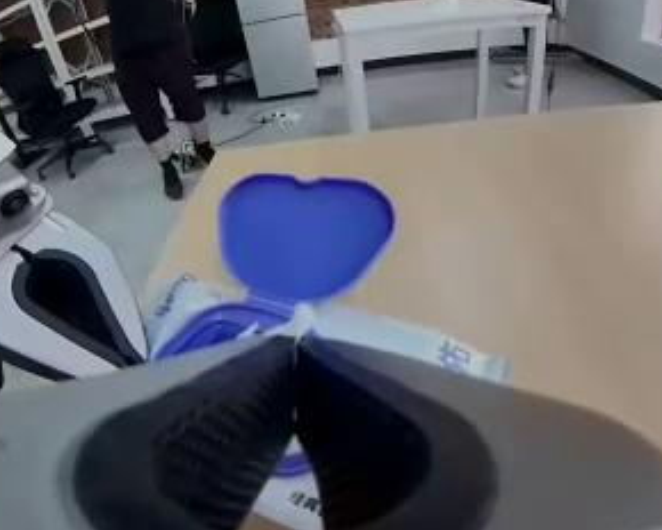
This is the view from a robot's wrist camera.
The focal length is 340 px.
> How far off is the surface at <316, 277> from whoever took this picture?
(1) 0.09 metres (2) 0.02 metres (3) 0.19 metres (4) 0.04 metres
(3) 0.19 metres
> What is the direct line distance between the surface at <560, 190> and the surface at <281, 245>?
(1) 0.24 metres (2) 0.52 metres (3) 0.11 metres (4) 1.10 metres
(1) 0.24 metres
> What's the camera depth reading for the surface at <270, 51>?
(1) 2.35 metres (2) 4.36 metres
(1) 2.35 metres
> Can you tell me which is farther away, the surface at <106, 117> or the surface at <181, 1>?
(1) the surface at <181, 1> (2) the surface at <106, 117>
(2) the surface at <106, 117>
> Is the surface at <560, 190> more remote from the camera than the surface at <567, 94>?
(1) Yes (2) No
(2) No
